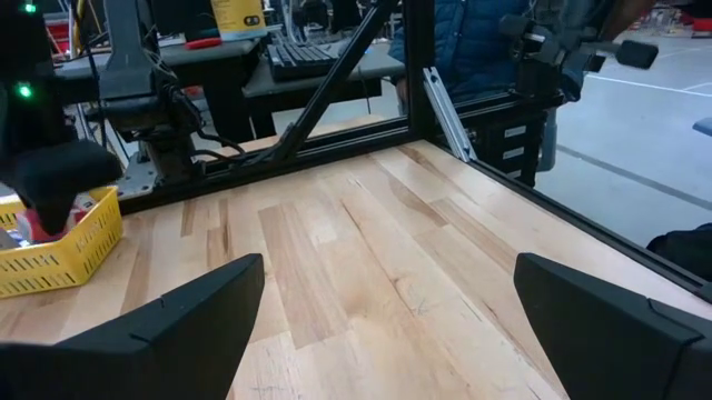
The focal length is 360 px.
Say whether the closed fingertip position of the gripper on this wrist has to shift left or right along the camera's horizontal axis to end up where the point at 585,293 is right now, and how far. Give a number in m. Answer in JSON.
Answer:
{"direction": "right", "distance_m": 0.039}

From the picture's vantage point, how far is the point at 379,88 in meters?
0.79

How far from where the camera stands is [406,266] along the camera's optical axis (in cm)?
31.6

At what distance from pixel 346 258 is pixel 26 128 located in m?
0.28

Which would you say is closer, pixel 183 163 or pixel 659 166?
pixel 183 163

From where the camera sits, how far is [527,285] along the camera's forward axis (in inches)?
3.94

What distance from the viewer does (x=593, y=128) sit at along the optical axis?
2.52m

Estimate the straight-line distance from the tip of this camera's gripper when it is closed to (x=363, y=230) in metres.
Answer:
0.26

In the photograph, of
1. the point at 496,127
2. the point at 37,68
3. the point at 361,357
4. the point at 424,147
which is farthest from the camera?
the point at 496,127

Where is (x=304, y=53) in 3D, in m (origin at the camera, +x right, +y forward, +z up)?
(-0.132, 0.864, 0.360)

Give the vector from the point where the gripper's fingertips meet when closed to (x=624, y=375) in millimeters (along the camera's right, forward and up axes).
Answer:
(41, -41, -14)

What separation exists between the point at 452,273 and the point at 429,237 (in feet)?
0.18

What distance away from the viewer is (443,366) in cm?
22.9

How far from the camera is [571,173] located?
2.01 meters

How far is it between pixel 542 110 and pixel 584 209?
1345 millimetres

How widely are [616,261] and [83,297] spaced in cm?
46.6

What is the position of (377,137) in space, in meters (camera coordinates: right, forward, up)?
(0.028, 0.547, 0.100)

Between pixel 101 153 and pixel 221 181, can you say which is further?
pixel 221 181

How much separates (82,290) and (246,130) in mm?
522

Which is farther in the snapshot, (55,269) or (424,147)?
(424,147)

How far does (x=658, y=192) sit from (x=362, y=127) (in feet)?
6.25

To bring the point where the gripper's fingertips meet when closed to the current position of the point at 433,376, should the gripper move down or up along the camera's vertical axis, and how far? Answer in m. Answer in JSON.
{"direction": "down", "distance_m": 0.089}

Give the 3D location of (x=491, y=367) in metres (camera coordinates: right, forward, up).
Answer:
(0.083, 0.225, -0.103)

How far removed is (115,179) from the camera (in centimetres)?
29.1

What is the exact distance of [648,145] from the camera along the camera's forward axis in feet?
7.25

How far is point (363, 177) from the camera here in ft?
1.56

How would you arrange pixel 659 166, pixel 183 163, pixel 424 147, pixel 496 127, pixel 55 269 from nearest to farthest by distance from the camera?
pixel 55 269 < pixel 183 163 < pixel 424 147 < pixel 496 127 < pixel 659 166
